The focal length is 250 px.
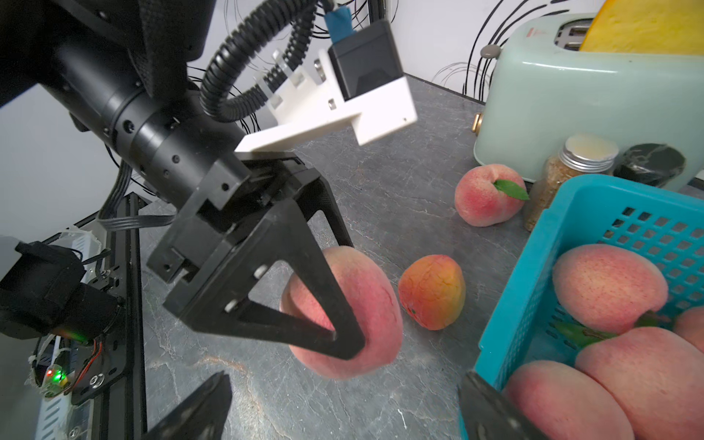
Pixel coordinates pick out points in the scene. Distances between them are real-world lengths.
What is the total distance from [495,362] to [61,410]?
0.50 meters

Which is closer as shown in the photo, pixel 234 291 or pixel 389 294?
pixel 234 291

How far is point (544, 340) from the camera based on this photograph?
251 mm

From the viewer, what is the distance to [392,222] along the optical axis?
1.248 ft

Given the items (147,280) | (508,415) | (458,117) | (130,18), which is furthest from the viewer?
(458,117)

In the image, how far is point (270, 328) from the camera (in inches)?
4.44

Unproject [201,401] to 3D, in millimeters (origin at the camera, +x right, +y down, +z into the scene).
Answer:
(-43, 51, 74)

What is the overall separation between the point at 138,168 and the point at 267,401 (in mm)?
262

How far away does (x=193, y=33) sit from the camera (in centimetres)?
10.9

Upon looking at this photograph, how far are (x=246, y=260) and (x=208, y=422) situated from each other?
0.05 meters

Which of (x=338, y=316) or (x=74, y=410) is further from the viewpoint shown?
(x=74, y=410)

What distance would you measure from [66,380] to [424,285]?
1.534 feet

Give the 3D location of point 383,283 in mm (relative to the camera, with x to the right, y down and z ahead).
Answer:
(22, 35, 141)

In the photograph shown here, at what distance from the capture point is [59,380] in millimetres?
312

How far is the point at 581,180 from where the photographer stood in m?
0.23

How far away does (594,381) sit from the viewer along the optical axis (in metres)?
0.18

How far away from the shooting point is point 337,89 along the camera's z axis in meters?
0.12
